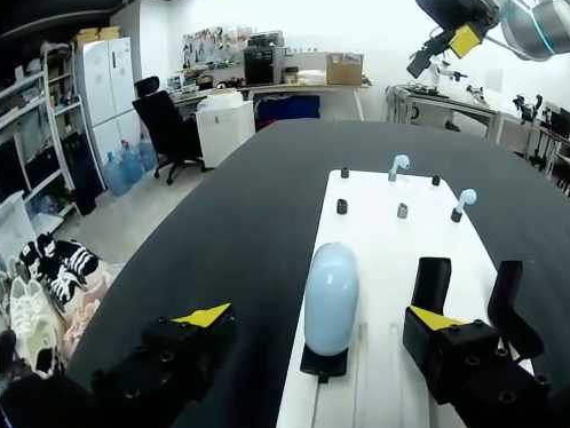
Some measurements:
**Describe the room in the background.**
It looks like a workshop or lab with white walls, workbenches, shelves and hanging tools.

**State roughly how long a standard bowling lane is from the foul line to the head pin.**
It is about 18.3 metres, or 60 feet, long.

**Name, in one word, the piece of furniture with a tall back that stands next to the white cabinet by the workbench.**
Chair.

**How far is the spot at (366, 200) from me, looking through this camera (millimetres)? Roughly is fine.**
246 mm

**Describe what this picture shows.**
A wide-angle view of a workshop-like room shows black gripper parts with yellow pieces near a dark table, where a white board holds a pale blue rounded object, small dark pegs and two small pale blue pieces.

